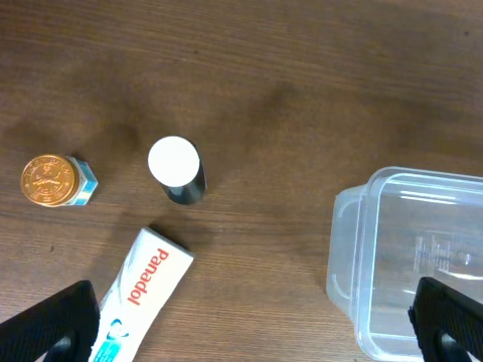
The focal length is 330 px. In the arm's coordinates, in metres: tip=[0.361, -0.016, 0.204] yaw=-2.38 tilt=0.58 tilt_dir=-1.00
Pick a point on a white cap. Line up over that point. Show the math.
White cap: pixel (177, 168)
Spot straight below the gripper: (229, 241)
Offset right in the picture ≈ -0.037 m
Offset up in the picture ≈ 0.052 m
Picture right, in the arm's axes = (cos(yaw), sin(yaw)) = (cos(-2.38), sin(-2.38)) = (-0.724, -0.690)
Picture up, in the arm's axes = (-sin(yaw), cos(yaw)) = (0.690, -0.724)
Move = offset right × picture right + offset up × picture up = -0.037 × (-0.724, -0.690) + 0.052 × (0.690, -0.724) = (0.063, -0.012) m
Target = tip + move = (0.361, -0.016) + (0.063, -0.012) = (0.424, -0.028) m
Distance to move = √(0.063² + (-0.012)²) = 0.064 m
Lined up before moving (within 0.02 m)? 0.064 ≥ 0.02, so no
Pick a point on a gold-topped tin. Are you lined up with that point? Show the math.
Gold-topped tin: pixel (54, 181)
Spot straight below the gripper: (229, 241)
Offset right in the picture ≈ -0.134 m
Offset up in the picture ≈ 0.048 m
Picture right, in the arm's axes = (cos(yaw), sin(yaw)) = (cos(-2.38), sin(-2.38)) = (-0.724, -0.690)
Picture up, in the arm's axes = (-sin(yaw), cos(yaw)) = (0.690, -0.724)
Move = offset right × picture right + offset up × picture up = -0.134 × (-0.724, -0.690) + 0.048 × (0.690, -0.724) = (0.130, 0.058) m
Target = tip + move = (0.361, -0.016) + (0.130, 0.058) = (0.491, 0.042) m
Distance to move = √(0.130² + 0.058²) = 0.142 m
Lined up (within 0.02 m)? 0.142 ≥ 0.02, so no
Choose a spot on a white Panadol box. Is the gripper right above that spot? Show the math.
White Panadol box: pixel (142, 292)
Spot straight below the gripper: (229, 241)
Offset right in the picture ≈ -0.071 m
Offset up in the picture ≈ -0.038 m
Picture right, in the arm's axes = (cos(yaw), sin(yaw)) = (cos(-2.38), sin(-2.38)) = (-0.724, -0.690)
Picture up, in the arm's axes = (-sin(yaw), cos(yaw)) = (0.690, -0.724)
Move = offset right × picture right + offset up × picture up = -0.071 × (-0.724, -0.690) + (-0.038) × (0.690, -0.724) = (0.025, 0.077) m
Target = tip + move = (0.361, -0.016) + (0.025, 0.077) = (0.386, 0.061) m
Distance to move = √(0.025² + 0.077²) = 0.081 m
Lined up (within 0.02 m)? 0.081 ≥ 0.02, so no
